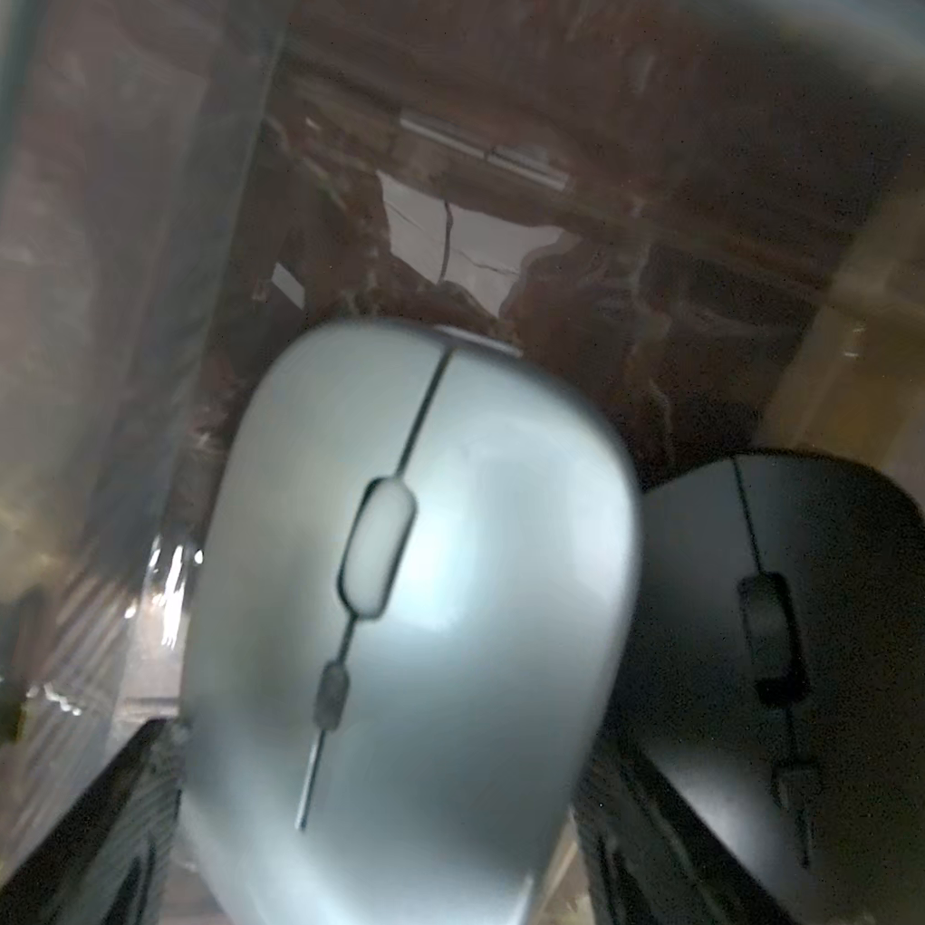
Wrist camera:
To line the gripper up with the black mouse seen at (823, 653), it needs to move 71 mm right.
Lining the jaws up with the silver-grey mouse seen at (409, 588) requires a translation of 4 mm right and 33 mm up.
In the gripper's forward direction, the gap from the tips to the black mouse seen at (823, 653) measures 6 mm.
The scene depth at the silver-grey mouse seen at (409, 588) is 77 mm.
